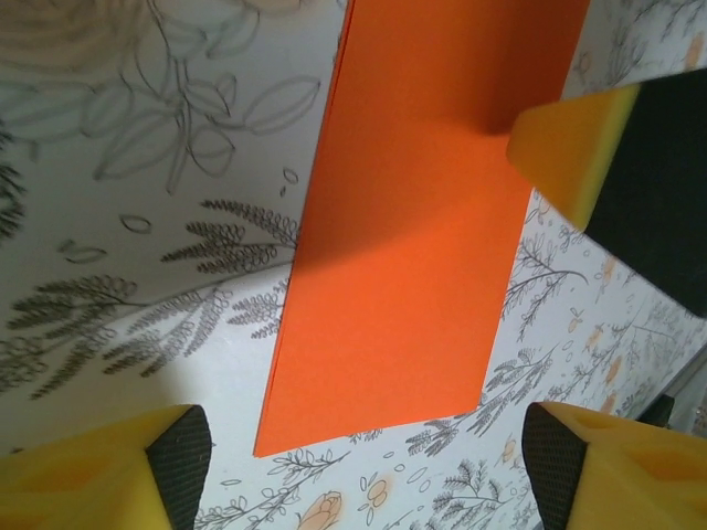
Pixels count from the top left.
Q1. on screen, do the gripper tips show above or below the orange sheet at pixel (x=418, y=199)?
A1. In the picture, the gripper tips are below the orange sheet at pixel (x=418, y=199).

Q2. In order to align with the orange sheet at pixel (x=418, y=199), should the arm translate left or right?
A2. Aligning the TCP with the orange sheet at pixel (x=418, y=199) requires a shift to the right.

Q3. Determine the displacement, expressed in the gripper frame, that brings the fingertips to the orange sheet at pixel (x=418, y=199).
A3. The fingertips will meet the orange sheet at pixel (x=418, y=199) after a gripper-frame move of 1.6 cm right, 3.4 cm up and 5.5 cm forward.

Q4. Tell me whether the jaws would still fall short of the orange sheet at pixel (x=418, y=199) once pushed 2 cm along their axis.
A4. Yes

